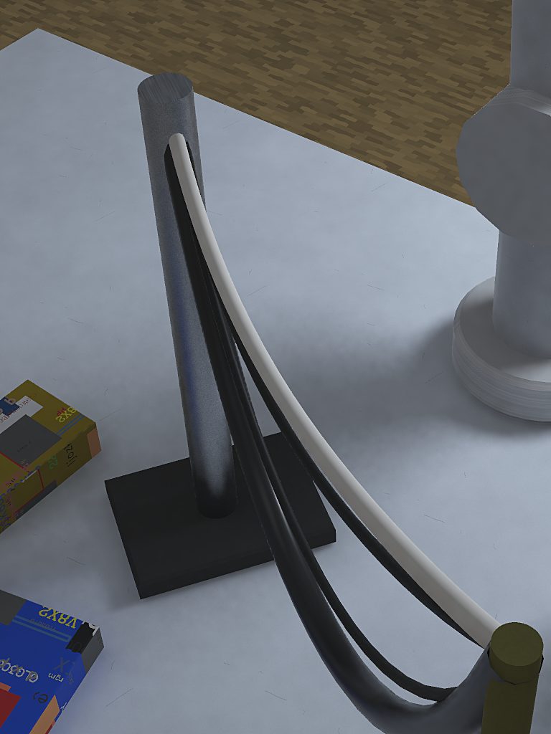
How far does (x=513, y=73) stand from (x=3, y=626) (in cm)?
41.2

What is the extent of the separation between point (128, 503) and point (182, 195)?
251 millimetres

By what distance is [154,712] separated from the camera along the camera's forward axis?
709 mm

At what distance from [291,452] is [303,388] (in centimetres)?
7.3

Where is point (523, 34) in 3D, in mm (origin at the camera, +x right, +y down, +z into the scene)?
(131, -175, 702)

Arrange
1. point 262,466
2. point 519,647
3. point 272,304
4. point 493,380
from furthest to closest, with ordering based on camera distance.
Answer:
point 272,304
point 493,380
point 262,466
point 519,647

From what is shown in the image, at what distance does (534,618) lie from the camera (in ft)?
2.43

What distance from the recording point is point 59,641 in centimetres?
72.0

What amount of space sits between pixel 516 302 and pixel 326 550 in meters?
0.19

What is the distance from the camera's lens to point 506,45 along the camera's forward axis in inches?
111.63

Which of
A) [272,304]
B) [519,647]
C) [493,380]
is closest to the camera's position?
[519,647]

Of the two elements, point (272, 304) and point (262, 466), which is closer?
point (262, 466)

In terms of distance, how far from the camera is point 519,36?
27.82 inches

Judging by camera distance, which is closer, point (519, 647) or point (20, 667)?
point (519, 647)

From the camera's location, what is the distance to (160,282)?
96.4 cm

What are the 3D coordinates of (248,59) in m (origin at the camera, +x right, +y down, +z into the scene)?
(-0.058, -0.658, 2.846)

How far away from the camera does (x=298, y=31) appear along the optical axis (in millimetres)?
2919

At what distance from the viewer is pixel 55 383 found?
0.90 metres

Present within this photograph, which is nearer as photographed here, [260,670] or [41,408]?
[260,670]

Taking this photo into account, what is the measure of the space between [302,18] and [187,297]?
2.42 meters

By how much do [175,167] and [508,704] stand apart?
1.118 ft

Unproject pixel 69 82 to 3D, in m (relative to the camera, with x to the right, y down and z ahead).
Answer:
(-0.181, -0.249, 1.166)

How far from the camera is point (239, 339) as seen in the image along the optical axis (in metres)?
0.57
